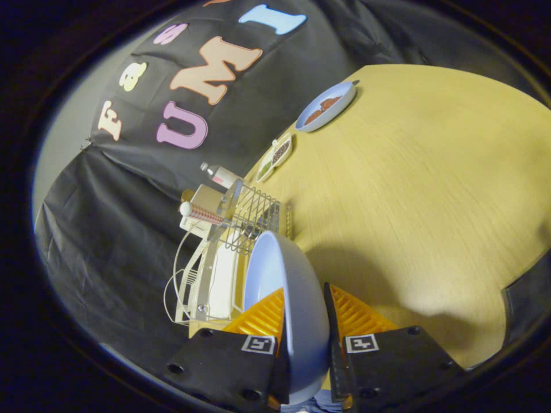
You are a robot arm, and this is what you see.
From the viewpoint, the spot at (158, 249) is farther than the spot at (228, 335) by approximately 784 millimetres.
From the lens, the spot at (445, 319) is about 58 millimetres away.
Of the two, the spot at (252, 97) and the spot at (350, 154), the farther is the spot at (252, 97).
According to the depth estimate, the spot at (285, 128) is 815 millimetres from the camera.
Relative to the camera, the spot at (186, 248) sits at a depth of 952 millimetres.
